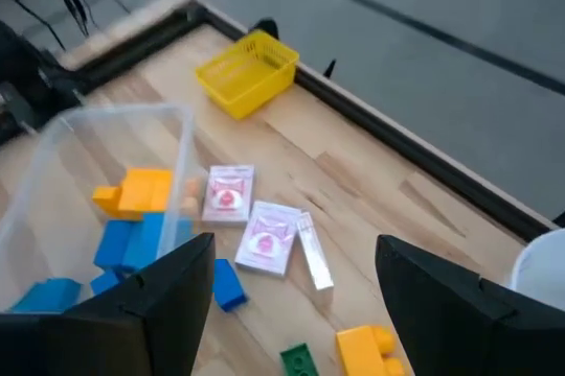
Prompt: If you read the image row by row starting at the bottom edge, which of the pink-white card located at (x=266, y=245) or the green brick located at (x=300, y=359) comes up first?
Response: the green brick

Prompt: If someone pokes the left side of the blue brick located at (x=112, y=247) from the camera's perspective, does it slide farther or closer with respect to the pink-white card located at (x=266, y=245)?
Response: closer

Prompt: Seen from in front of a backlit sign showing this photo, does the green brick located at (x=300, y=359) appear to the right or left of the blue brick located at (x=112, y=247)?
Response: right

